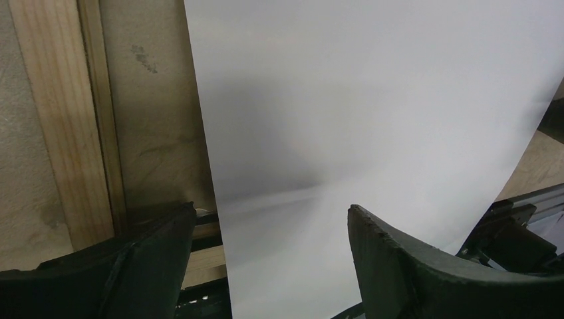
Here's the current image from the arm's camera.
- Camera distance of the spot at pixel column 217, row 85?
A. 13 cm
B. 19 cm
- A
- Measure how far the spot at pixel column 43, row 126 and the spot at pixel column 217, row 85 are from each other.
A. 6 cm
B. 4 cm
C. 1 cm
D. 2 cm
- A
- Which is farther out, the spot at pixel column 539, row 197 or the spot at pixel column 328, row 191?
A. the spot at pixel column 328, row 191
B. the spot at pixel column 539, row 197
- B
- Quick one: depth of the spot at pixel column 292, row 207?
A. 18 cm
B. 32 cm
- A
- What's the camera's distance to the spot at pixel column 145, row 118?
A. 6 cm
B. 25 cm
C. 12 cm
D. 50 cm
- C
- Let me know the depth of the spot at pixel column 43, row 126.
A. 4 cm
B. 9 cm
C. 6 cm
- B
